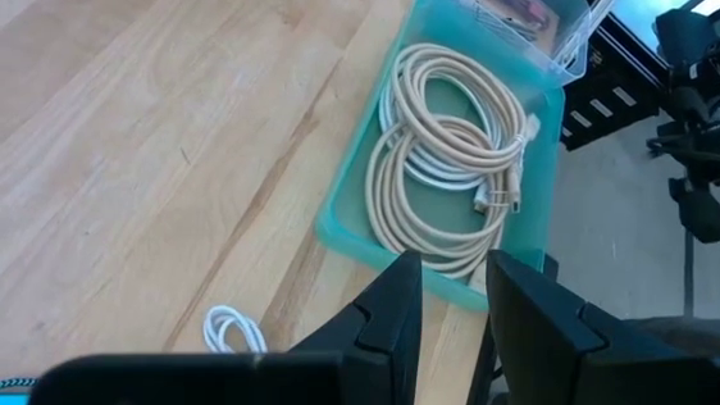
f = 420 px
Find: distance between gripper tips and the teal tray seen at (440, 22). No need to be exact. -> 14 inches
